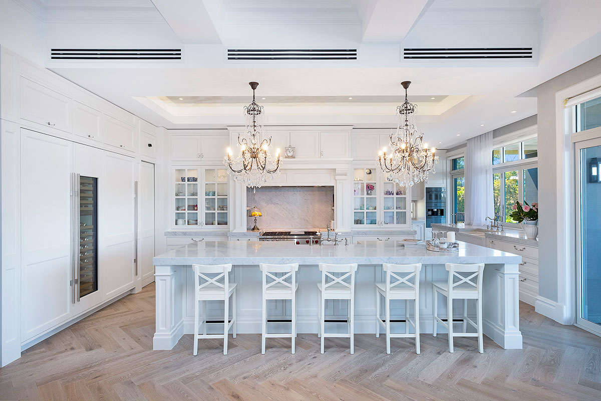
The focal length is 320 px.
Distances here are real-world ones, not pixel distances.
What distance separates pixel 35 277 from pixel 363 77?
3.94 meters

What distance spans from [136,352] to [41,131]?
7.80 feet

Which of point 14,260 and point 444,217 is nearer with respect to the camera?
point 14,260

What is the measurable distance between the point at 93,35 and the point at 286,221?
14.1 ft

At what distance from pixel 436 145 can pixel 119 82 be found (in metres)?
6.24

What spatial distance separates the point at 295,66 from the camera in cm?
324

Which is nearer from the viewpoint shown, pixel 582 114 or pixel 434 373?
pixel 434 373

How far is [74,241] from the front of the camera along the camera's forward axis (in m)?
3.64

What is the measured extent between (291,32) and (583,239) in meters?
3.86

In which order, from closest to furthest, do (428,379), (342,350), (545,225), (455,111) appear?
1. (428,379)
2. (342,350)
3. (545,225)
4. (455,111)

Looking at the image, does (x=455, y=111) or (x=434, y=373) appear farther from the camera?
(x=455, y=111)

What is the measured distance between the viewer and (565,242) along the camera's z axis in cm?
361

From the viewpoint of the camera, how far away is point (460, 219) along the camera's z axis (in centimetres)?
794

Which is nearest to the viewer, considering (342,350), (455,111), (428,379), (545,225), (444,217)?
(428,379)

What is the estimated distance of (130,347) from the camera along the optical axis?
317 cm

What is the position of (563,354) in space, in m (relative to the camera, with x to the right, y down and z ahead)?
(2.44, 1.42, 2.95)

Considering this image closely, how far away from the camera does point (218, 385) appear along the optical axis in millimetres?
2498

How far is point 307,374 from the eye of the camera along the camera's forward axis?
265 centimetres

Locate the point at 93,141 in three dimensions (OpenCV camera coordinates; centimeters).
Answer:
(-259, -74, 398)

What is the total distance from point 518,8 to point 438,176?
5396 mm

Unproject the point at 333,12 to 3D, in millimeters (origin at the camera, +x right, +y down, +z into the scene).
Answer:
(327, -1874, 3168)

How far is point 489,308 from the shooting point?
3.36 metres

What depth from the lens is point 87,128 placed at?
3.89 m
